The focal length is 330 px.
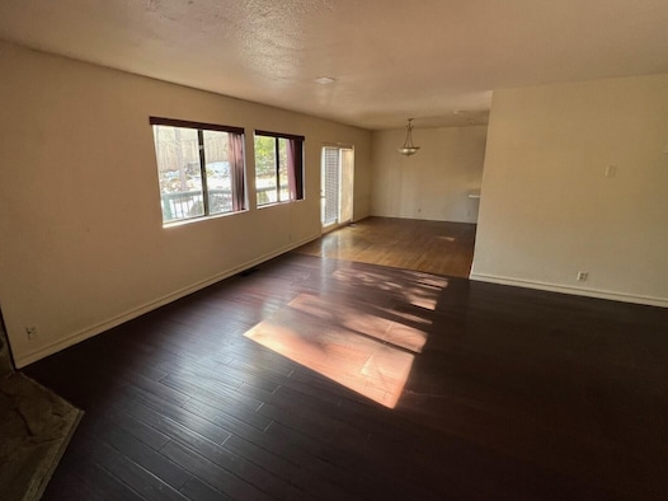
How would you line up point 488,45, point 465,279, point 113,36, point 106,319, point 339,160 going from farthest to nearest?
point 339,160 → point 465,279 → point 106,319 → point 488,45 → point 113,36

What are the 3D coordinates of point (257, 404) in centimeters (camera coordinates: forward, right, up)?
(215, -52, -102)

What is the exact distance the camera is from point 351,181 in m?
8.27

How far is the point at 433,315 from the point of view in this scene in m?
3.50

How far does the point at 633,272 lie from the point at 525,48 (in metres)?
2.97

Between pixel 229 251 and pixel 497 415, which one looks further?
pixel 229 251

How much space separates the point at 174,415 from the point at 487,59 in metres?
3.58

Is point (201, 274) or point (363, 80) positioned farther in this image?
point (201, 274)

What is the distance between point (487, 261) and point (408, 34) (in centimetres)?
321

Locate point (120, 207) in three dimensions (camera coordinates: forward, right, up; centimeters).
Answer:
(302, -210, 42)

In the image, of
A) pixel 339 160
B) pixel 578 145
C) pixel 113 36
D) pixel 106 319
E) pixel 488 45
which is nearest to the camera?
pixel 113 36

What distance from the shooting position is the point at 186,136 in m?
3.72

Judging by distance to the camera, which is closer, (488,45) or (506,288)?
(488,45)

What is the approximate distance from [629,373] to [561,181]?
2216 millimetres

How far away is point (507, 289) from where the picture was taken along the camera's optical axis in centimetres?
430

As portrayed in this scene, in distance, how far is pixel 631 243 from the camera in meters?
3.87

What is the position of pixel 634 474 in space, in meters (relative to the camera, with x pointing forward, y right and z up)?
(1.80, 1.52, -1.14)

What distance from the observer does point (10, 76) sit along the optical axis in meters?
2.15

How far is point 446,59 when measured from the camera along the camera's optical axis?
9.03 ft

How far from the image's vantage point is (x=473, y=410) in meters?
2.20

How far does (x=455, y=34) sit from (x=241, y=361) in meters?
2.85

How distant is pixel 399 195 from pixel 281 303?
6.43 m

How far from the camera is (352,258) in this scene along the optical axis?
5505 millimetres
